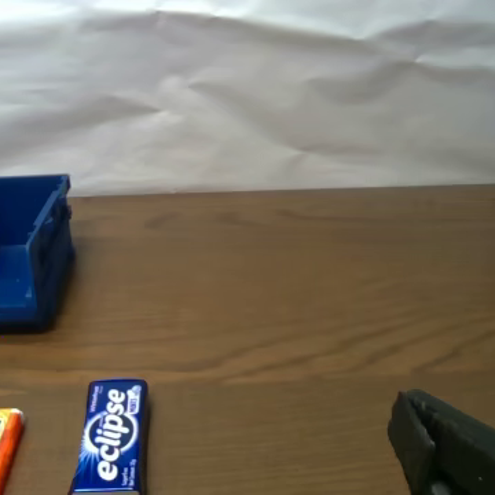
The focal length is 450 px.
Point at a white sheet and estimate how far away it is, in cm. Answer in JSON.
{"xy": [147, 95], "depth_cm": 55.7}
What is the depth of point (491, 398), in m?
0.311
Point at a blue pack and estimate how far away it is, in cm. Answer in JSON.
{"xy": [110, 472], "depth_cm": 24.4}
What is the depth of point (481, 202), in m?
0.594
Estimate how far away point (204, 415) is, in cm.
30.2
